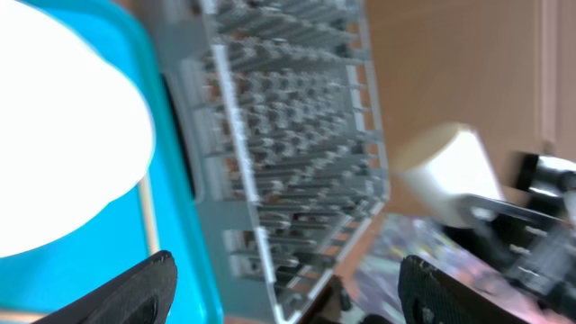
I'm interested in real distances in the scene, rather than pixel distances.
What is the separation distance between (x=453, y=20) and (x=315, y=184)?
0.615 m

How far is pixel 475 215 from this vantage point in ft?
0.868

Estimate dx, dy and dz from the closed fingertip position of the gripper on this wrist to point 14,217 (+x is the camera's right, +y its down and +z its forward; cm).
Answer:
(-20.8, 0.8, 12.6)

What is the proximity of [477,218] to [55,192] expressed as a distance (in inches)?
14.54

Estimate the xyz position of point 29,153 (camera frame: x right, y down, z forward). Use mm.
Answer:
(-207, -8, 231)

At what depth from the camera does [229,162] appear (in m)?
0.310

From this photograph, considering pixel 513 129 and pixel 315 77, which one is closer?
pixel 315 77

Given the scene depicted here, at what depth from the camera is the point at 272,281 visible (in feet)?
1.058

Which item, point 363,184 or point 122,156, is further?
point 363,184

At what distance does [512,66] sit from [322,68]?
1.713ft

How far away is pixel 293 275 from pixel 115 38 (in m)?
0.376

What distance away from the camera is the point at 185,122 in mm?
319

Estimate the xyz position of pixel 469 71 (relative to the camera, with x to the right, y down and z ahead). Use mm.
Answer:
(489, -248, 785)

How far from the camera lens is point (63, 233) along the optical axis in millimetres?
233

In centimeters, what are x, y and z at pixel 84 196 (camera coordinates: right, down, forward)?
(-18.2, 3.0, 25.8)

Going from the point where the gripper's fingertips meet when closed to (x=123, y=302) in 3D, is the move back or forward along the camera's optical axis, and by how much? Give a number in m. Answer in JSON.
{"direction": "back", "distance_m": 0.029}

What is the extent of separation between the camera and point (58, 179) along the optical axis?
0.805 feet

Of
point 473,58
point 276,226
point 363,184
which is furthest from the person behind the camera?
point 473,58

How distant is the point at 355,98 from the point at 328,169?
18.8 centimetres

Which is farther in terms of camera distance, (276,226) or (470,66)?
(470,66)

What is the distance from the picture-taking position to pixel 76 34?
265 millimetres

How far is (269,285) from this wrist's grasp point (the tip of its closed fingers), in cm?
24.9

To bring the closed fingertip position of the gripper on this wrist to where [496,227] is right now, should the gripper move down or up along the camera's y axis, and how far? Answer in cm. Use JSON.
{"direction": "down", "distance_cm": 2.5}

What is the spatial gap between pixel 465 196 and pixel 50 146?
36.6 cm

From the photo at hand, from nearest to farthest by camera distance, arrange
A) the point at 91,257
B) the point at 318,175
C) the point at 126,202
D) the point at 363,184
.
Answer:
the point at 91,257, the point at 126,202, the point at 318,175, the point at 363,184

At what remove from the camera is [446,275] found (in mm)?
75

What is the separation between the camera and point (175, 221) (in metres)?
0.338
